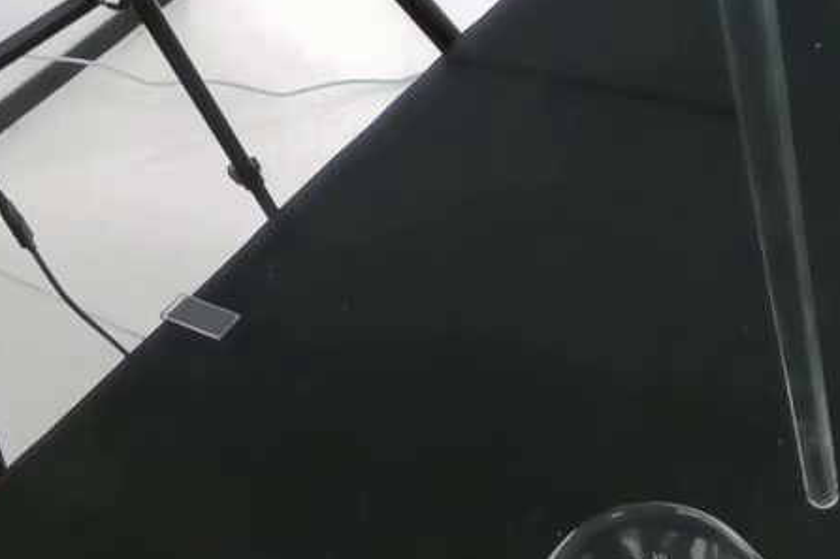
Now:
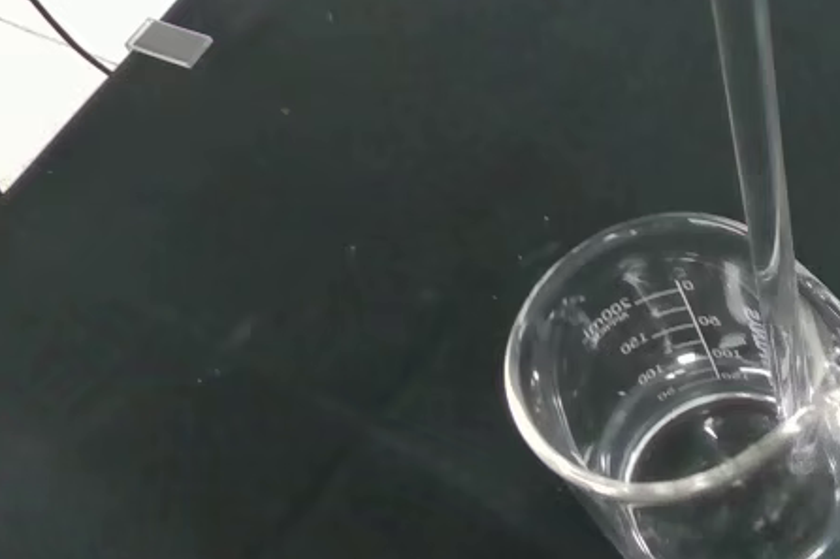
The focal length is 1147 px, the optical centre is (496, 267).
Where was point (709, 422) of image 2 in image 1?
out of view
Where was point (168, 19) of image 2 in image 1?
[200, 296]
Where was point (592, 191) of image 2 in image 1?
[569, 470]
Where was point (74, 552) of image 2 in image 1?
out of view
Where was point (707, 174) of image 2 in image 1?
[663, 463]
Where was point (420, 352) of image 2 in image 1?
out of view
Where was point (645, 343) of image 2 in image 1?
out of view
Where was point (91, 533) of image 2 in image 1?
out of view
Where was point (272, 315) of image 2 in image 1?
out of view
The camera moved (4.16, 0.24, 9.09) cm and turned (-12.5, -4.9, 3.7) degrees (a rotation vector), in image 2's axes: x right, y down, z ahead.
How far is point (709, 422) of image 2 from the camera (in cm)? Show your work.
In image 1: out of view, so can't triangulate
Depth by eye ≈ 31.8 cm
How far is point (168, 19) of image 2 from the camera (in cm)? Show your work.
In image 1: (200, 296)
Lens distortion: small
Without the rotation = (200, 296) rotated by (12.5, 4.9, -3.7) degrees = (293, 61)
Parallax in x = 293 − 168 = 125 px
Pixels from centre = 293 − 496 = -203 px
Depth = (focal length × move right − pixels from centre × move ahead) ÷ parallax = (1147 × 4.16 − (-203) × 9.09) ÷ 125 = (4771.52 − (-1845.27)) ÷ 125 = 6616.79 ÷ 125 = 52.9 cm
